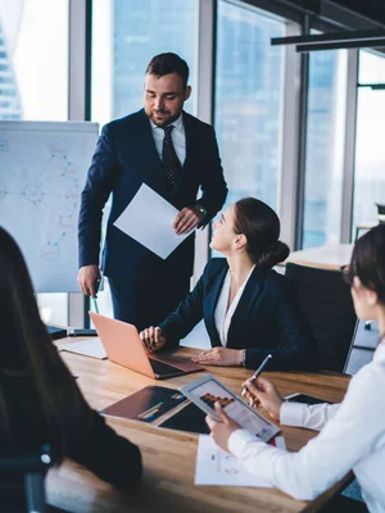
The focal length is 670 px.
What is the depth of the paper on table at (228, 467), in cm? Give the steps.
Edges: (197, 445), (286, 448)
Real size ≈ 18.1 cm
Size in pixels = √((286 − 197)² + (448 − 445)²) = 89 px
Depth = focal length × real size / size in pixels = 670 × 18.1 / 89 = 136.3 cm
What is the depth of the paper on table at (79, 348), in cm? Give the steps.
Edges: (58, 345), (106, 356)
Real size ≈ 16.8 cm
Size in pixels = √((106 − 58)² + (356 − 345)²) = 49 px
Depth = focal length × real size / size in pixels = 670 × 16.8 / 49 = 229.7 cm
